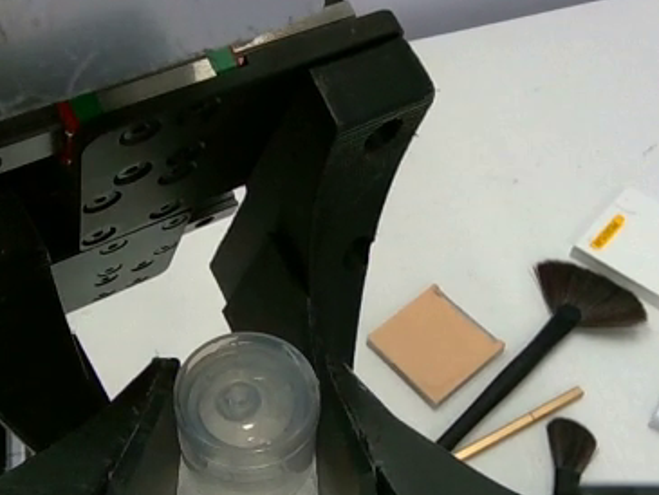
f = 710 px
<question>Point <609, 407> farther than point <356, 29> by (cm)? Round it. Number only.</question>
<answer>35</answer>
<question>Can you see whether the fan brush at <560, 317> or point <174, 376> is farther from the camera?</question>
<answer>fan brush at <560, 317></answer>
<question>What distance separates the wooden pencil at <520, 425> from the fan brush at <560, 317> (cm)? Round it. Number only.</question>
<answer>9</answer>
<question>Point <468, 197> closer than point <575, 369>?</question>
<answer>no</answer>
<question>How far is the wooden pencil at <520, 425> from where the picture was taken (cm)? Round it. Number only.</question>
<answer>47</answer>
<question>Please tell me the depth of point <580, 401> as seen from the camera. Give it in cm. Round it. Number only.</question>
<answer>48</answer>
